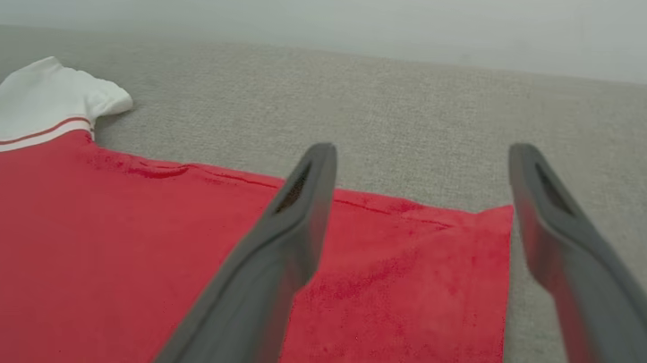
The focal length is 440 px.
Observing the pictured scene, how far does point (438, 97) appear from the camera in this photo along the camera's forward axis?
340 millimetres

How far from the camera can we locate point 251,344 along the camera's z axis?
70 mm

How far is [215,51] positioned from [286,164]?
0.212 meters

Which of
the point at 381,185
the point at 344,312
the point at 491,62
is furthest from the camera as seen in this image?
the point at 491,62

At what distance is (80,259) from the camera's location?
266 mm

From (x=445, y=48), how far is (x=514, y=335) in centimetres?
44.9

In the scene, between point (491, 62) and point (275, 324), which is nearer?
point (275, 324)

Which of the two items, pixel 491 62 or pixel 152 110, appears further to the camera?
pixel 491 62

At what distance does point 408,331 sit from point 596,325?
0.150 metres

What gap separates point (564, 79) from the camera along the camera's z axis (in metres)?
0.357

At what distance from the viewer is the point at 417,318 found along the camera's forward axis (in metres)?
0.207

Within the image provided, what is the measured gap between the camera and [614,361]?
57 mm

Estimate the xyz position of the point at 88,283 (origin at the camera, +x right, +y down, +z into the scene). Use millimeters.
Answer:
(-117, 51, 254)

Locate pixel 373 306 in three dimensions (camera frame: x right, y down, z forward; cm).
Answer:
(2.4, 5.9, 21.5)

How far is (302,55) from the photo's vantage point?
0.436m

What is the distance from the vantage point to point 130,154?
0.330 metres

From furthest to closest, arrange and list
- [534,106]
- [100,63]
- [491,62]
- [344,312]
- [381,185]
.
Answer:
[491,62] → [100,63] → [534,106] → [381,185] → [344,312]

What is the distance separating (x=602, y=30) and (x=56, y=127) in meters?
0.562

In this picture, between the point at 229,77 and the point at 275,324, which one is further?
the point at 229,77

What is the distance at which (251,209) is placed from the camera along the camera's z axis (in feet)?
0.889

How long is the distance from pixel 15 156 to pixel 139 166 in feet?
0.320

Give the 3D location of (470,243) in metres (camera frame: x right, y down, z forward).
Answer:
(0.076, 0.033, 0.224)

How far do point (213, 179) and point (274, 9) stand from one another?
1.308ft
